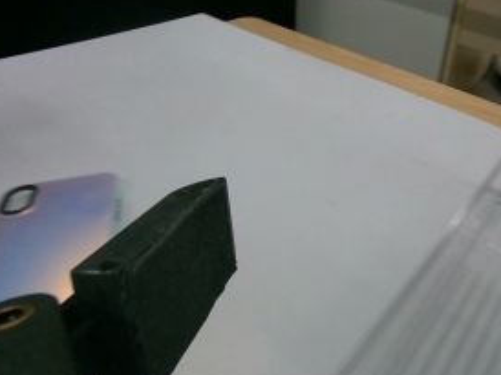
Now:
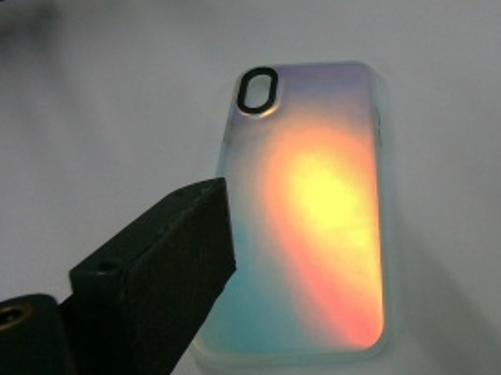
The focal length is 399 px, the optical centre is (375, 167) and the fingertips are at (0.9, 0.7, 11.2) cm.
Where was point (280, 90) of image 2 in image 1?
[39, 197]
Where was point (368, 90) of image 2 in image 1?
[112, 189]
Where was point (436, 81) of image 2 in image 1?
[167, 178]
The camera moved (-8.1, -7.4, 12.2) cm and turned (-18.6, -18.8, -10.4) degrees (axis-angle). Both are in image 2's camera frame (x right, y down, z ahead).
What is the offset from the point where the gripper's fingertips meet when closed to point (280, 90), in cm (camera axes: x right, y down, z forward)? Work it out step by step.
Match in image 1: (39, 197)
Lens distortion: small
With the camera's turn undone = (39, 197) rotated by (18.6, 18.8, 10.4) degrees = (221, 29)
Parallax in y = 29 - 90 = -61 px
Pixels from centre = 29 - 167 = -138 px
Depth = (focal length × move down - pixels from centre × move ahead) / parallax = (399 × (-7.4) - (-138) × 12.2) / (-61) = (-2952.6 - (-1683.6)) / (-61) = -1269 / (-61) = 20.8 cm
Right of the camera = (x - centre x) × depth / focal length = (280 - 375) × 20.8 / 399 = -5.0 cm
Down from the camera = (y - centre y) × depth / focal length = (90 - 167) × 20.8 / 399 = -4.0 cm
Offset = (right, down, depth) - fingertips = (-5.0, -4.0, 20.8) - (0.9, 0.7, 11.2) = (-5.9, -4.7, 9.6) cm
Between the fingers? no
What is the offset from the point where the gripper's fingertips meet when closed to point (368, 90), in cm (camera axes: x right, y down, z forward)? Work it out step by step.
Match in image 1: (112, 189)
Lens distortion: small
With the camera's turn undone = (112, 189) rotated by (18.6, 18.8, 10.4) degrees = (275, 29)
Parallax in x = 275 - 368 = -93 px
Pixels from centre = 275 - 375 = -100 px
Depth = (focal length × move right - pixels from centre × move ahead) / parallax = (399 × (-8.1) - (-100) × 12.2) / (-93) = (-3231.9 - (-1220)) / (-93) = -2011.9 / (-93) = 21.6 cm
Right of the camera = (x - centre x) × depth / focal length = (368 - 375) × 21.6 / 399 = -0.4 cm
Down from the camera = (y - centre y) × depth / focal length = (90 - 167) × 21.6 / 399 = -4.2 cm
Offset = (right, down, depth) - fingertips = (-0.4, -4.2, 21.6) - (0.9, 0.7, 11.2) = (-1.3, -4.9, 10.4) cm
Between the fingers? no
